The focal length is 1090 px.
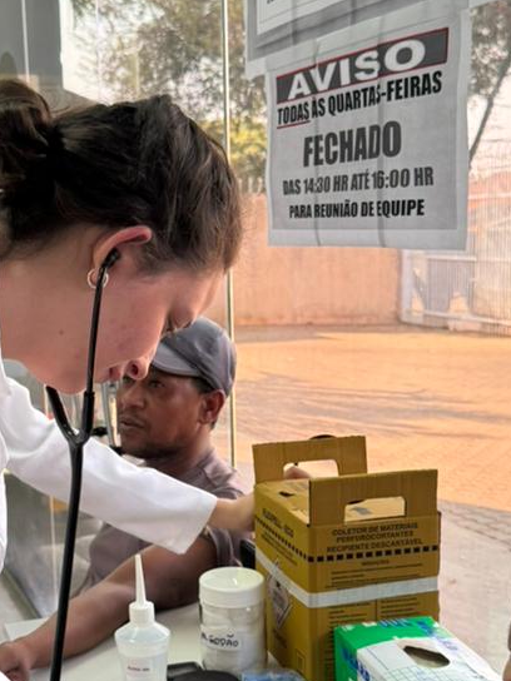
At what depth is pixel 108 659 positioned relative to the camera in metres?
1.59

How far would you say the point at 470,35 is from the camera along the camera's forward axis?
1.24 meters

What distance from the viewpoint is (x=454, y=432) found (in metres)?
1.42

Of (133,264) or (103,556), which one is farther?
(103,556)

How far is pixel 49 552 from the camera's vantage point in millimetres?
3269

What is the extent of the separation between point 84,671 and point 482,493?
63cm

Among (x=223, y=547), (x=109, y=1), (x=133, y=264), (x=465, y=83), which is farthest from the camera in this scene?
(x=109, y=1)

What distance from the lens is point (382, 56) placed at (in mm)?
1382

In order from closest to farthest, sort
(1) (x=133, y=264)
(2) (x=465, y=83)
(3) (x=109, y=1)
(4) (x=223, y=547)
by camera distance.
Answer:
(1) (x=133, y=264) < (2) (x=465, y=83) < (4) (x=223, y=547) < (3) (x=109, y=1)

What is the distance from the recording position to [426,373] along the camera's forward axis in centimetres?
147

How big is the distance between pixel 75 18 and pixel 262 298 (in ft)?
3.91

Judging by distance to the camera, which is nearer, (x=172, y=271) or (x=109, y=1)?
(x=172, y=271)

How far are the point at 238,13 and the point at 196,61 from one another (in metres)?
0.22

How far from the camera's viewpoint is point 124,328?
1.04 m

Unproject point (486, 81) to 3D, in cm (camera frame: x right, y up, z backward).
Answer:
(25, 28, -124)

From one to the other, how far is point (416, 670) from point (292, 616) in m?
0.24

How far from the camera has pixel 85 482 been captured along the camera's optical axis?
1.59 meters

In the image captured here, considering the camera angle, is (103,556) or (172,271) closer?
(172,271)

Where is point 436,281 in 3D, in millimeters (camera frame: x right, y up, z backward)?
(223, 72, -1395)

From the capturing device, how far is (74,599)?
1.82 m

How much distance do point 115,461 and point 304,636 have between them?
449 mm

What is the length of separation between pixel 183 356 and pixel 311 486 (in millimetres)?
616

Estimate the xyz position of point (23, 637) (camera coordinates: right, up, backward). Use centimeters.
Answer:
(-38, -49, -174)
